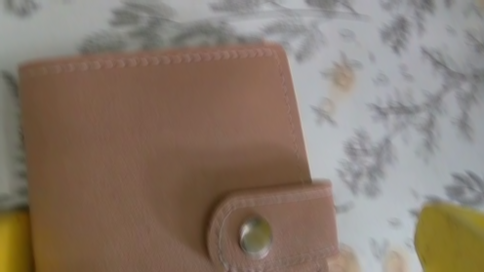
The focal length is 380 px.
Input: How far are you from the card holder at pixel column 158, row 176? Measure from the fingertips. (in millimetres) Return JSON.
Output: {"answer_mm": 21}
